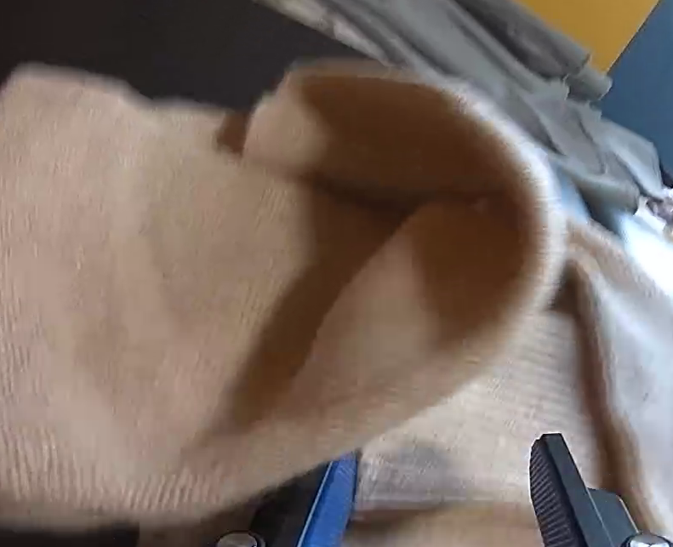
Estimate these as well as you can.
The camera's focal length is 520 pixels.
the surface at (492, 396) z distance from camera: 16 cm.
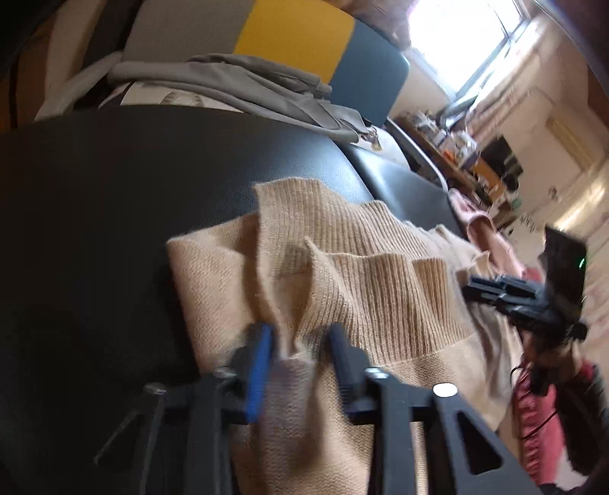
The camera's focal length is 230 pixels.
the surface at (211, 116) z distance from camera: 25 cm.
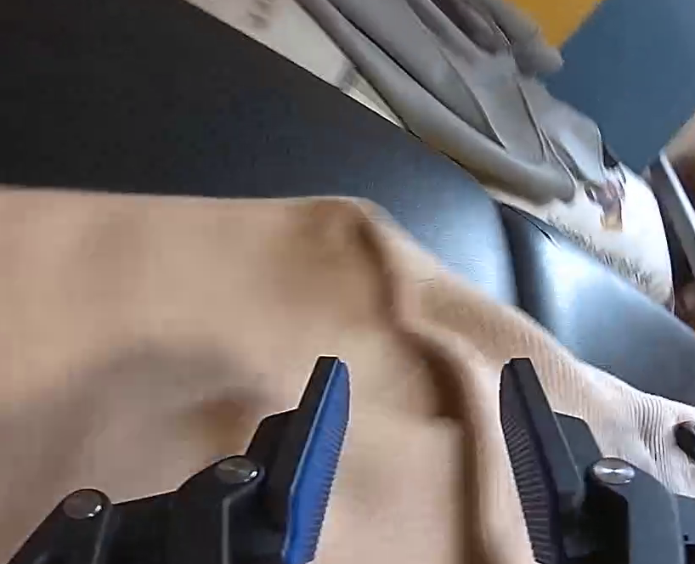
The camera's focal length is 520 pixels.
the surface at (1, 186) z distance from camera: 16 cm.
